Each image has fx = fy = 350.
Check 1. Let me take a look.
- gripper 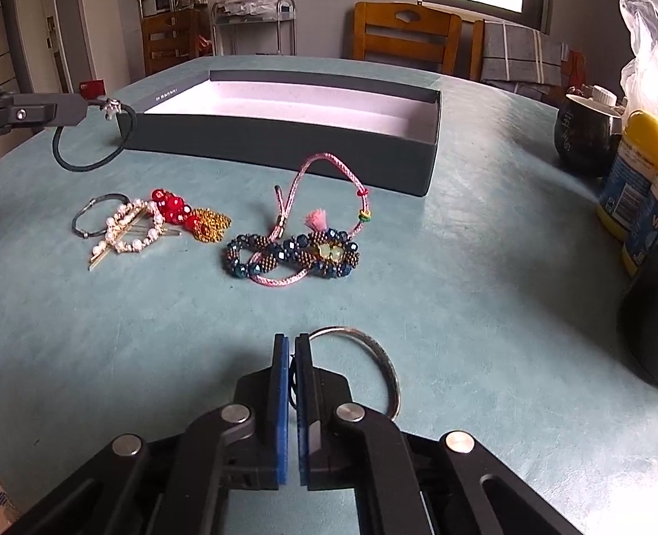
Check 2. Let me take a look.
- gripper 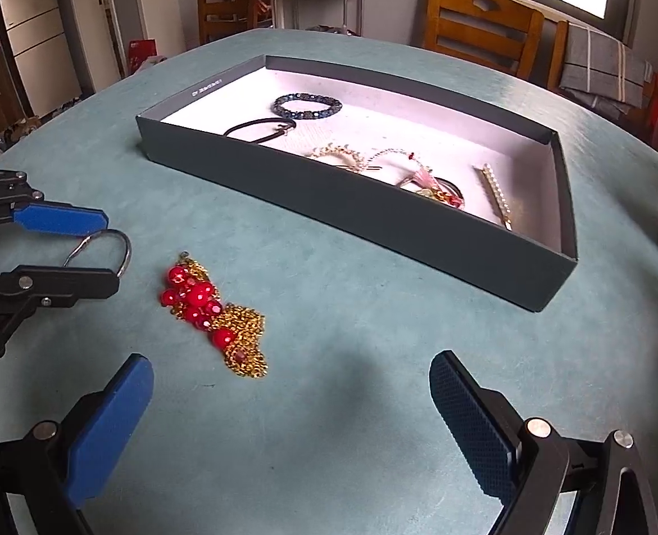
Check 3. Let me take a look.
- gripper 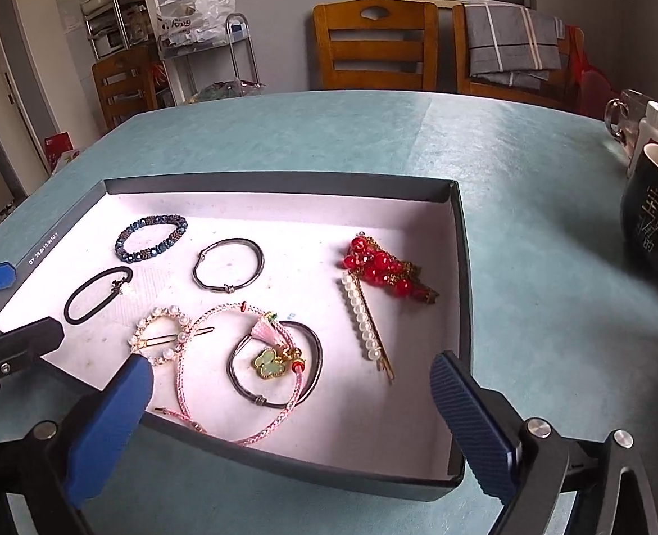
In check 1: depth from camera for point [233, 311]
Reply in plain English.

16.0 cm, roughly.

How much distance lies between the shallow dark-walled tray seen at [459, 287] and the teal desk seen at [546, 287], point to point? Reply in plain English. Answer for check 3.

It's about 8.2 cm.

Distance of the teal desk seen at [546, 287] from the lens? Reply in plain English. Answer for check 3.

About 18.5 cm.

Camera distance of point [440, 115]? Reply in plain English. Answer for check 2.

Roughly 27.5 cm from the viewpoint.

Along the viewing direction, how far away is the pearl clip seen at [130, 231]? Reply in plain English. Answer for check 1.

The camera is 20.0 cm from the pearl clip seen at [130, 231].

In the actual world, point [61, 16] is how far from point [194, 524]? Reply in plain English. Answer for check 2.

About 377.9 cm, straight-line.

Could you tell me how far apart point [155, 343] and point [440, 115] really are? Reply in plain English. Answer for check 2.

Straight line: 28.0 cm.

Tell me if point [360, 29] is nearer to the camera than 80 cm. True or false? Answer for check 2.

False.

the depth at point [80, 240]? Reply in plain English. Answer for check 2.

18.3 cm or so.

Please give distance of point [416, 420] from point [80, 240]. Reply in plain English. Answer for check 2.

Somewhere around 21.9 cm.

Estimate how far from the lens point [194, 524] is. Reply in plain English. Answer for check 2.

9.3 cm from the camera.

